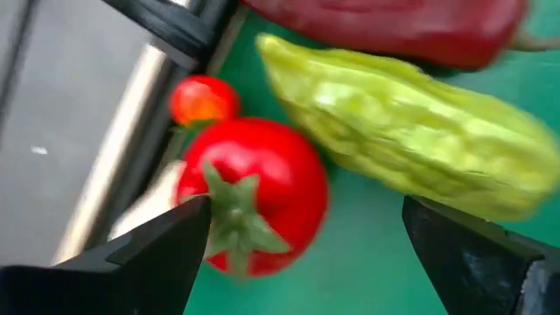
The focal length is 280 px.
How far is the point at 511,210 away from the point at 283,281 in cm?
12.7

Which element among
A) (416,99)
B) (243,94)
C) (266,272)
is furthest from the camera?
(243,94)

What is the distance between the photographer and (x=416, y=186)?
0.368ft

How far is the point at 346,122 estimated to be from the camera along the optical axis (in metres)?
0.109

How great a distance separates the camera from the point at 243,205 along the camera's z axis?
10.7 centimetres

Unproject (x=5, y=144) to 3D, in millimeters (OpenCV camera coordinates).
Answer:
(-239, -11, 241)

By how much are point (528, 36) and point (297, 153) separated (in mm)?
119

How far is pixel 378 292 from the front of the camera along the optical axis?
165 millimetres

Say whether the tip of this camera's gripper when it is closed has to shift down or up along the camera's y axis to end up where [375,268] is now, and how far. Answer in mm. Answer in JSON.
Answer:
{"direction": "down", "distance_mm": 45}

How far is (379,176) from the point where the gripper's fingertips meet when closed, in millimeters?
31

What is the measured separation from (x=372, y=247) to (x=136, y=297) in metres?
0.131

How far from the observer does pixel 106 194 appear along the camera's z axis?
182 millimetres

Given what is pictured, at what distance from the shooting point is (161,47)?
14.1 cm

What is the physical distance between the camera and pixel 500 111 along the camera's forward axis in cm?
9.9

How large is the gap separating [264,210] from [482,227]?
7.0 centimetres

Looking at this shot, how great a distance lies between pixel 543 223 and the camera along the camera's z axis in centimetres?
13.9

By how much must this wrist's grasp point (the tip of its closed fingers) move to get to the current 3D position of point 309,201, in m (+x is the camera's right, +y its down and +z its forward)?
(0.000, 0.000, 0.009)

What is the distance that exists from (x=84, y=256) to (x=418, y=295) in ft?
0.539

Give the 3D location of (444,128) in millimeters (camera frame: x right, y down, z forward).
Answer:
(57, -11, 100)

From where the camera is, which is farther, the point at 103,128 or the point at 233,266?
the point at 103,128

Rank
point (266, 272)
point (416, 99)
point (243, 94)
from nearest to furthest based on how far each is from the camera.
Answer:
point (416, 99) → point (266, 272) → point (243, 94)

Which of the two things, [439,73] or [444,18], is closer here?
[444,18]

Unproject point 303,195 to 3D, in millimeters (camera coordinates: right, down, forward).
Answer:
(8, 15, 116)

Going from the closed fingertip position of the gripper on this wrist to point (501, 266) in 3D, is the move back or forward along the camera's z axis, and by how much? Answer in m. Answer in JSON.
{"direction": "back", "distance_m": 0.044}

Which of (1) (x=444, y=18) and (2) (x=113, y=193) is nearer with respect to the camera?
(1) (x=444, y=18)

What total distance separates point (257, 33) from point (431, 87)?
0.317ft

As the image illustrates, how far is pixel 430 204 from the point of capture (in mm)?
95
